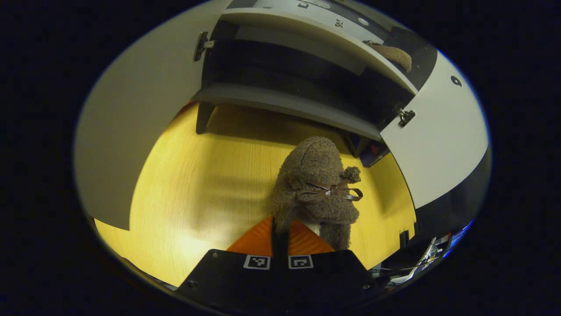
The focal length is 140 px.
the spot at (379, 115) z distance from camera: 13.2 inches
distance from camera to the spot at (304, 235): 4.0 inches
more distant of the spot at (190, 205) / the spot at (332, 205): The spot at (190, 205)
estimated 3D distance, the spot at (179, 211) to the spot at (332, 205): 9.8 inches
